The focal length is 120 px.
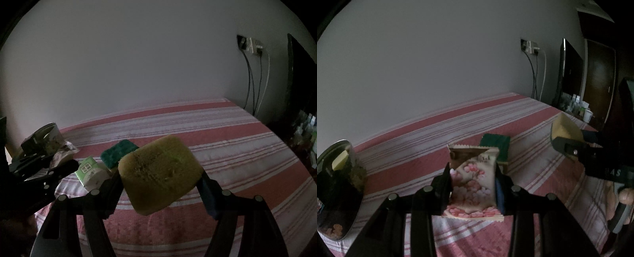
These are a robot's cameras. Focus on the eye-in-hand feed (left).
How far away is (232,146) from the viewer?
9.05 inches

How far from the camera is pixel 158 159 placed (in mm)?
94

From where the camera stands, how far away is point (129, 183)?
8.5 cm

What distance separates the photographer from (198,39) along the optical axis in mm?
359

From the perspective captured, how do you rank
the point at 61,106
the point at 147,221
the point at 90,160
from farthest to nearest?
the point at 61,106, the point at 90,160, the point at 147,221

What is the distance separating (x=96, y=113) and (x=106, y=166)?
388mm

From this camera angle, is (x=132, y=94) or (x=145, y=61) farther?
(x=132, y=94)

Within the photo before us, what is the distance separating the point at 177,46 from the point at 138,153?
46.4 cm

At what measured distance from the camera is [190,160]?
0.309ft

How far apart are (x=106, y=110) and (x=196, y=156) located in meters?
0.43

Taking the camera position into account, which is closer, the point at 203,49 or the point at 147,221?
the point at 147,221

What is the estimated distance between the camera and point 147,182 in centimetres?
8.5

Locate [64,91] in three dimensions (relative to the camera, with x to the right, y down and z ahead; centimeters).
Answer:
(-44.2, -20.1, 40.6)

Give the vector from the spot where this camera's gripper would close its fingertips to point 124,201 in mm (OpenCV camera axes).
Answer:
(-55, 66, 35)

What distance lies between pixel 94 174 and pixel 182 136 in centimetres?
20.8

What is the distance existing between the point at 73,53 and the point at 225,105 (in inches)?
26.56

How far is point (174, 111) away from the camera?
41.7cm

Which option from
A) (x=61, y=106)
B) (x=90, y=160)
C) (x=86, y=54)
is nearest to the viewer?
(x=90, y=160)

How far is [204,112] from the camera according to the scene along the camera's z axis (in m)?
0.38

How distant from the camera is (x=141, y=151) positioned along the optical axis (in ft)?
0.32

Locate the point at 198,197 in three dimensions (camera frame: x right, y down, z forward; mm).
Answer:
(56, 92, 154)

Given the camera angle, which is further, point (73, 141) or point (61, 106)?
point (61, 106)

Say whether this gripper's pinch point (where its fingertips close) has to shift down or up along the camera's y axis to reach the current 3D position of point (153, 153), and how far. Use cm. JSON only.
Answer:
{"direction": "up", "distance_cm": 2.1}

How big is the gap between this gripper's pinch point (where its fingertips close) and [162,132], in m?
0.19

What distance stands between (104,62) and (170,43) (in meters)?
0.27

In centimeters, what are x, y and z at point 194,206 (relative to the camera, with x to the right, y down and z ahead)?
(4.8, 10.0, 14.4)

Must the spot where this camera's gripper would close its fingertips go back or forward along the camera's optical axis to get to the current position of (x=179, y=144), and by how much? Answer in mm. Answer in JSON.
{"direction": "back", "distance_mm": 27}
